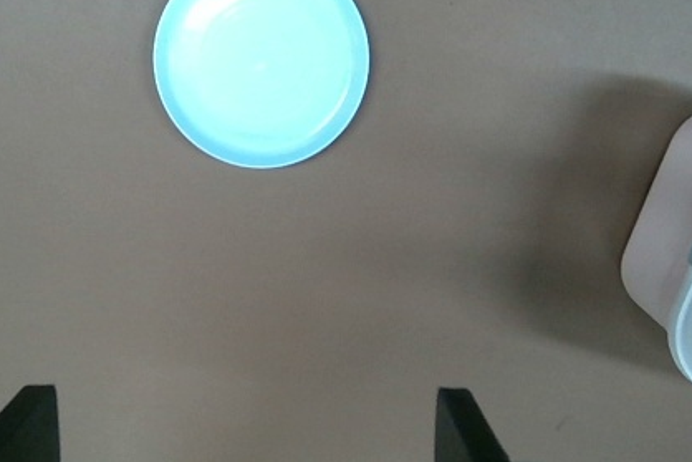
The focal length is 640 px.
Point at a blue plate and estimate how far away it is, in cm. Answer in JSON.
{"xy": [260, 53], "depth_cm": 55.8}
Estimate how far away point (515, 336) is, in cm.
61.6
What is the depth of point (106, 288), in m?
0.614
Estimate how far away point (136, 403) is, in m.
0.637
